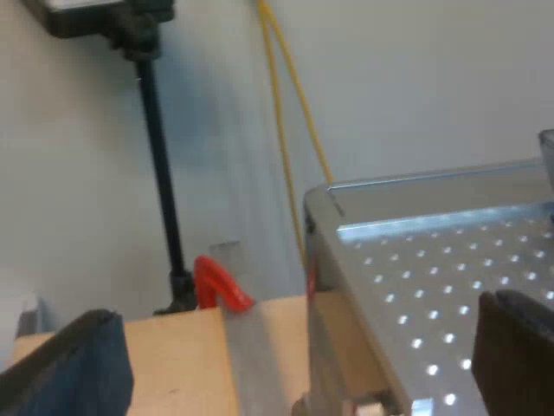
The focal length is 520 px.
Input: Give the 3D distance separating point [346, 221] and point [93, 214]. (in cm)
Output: Approx. 82.7 centimeters
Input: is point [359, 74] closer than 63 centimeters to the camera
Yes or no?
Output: No
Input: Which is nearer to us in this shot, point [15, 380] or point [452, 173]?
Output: Point [15, 380]
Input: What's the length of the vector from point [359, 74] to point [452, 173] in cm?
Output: Approx. 68.5 centimeters
